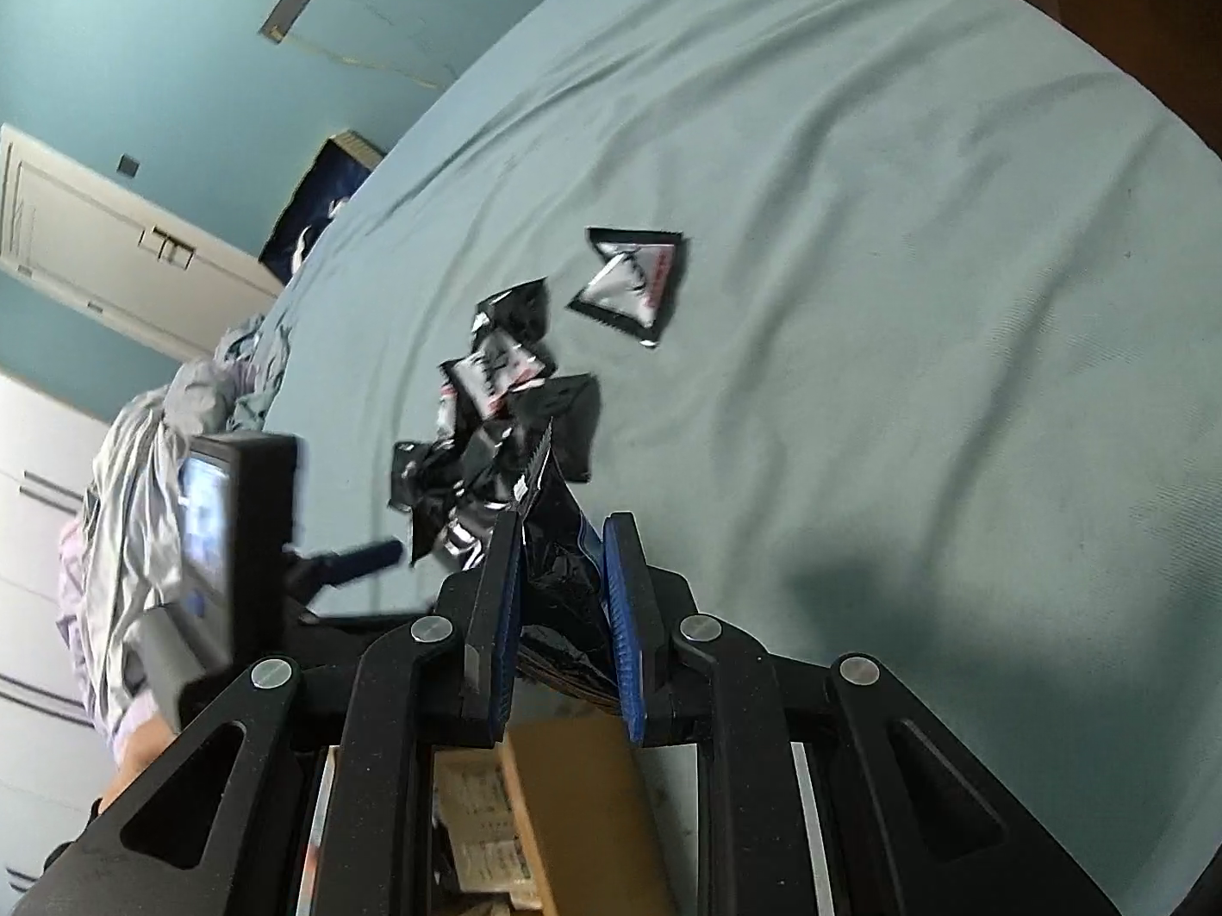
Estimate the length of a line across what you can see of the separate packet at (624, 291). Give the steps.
True size ≈ 5.9 cm
Edges: (615, 329), (640, 230)
Size in the image = √((640 - 615)² + (329 - 230)²) = 102 px
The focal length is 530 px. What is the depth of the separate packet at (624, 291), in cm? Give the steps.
Distance = focal length · true size / size in the image = 530 · 5.9 / 102 = 30.7 cm
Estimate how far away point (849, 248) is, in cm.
22.5
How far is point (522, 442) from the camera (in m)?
0.298
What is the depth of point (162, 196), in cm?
159.7
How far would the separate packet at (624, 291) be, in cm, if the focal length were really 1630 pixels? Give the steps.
Distance = focal length · true size / size in the image = 1630 · 5.9 / 102 = 94.3 cm
